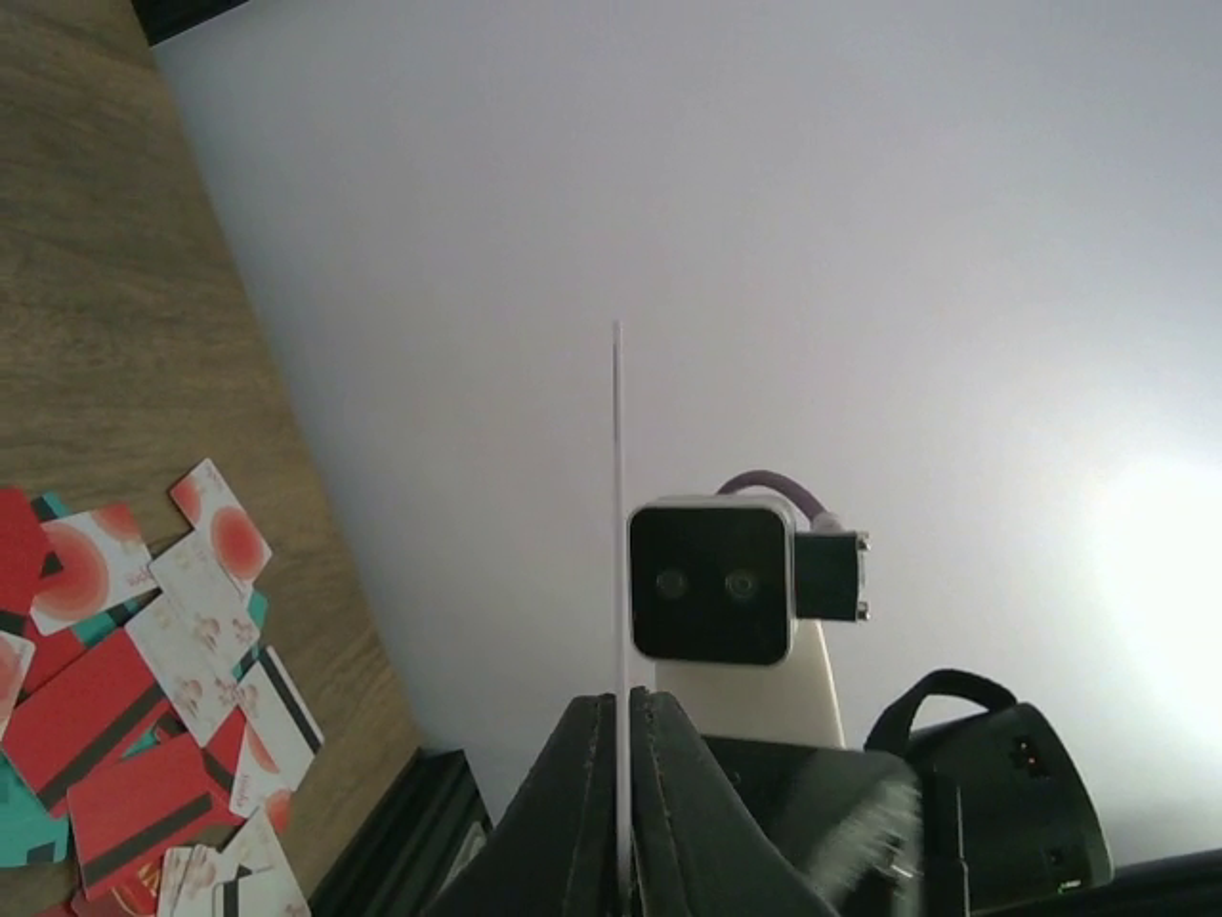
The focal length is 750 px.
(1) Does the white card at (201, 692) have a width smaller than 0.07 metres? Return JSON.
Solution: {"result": true}
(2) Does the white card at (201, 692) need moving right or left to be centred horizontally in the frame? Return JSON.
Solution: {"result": "right"}
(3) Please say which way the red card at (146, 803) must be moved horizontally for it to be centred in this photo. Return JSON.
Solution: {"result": "right"}
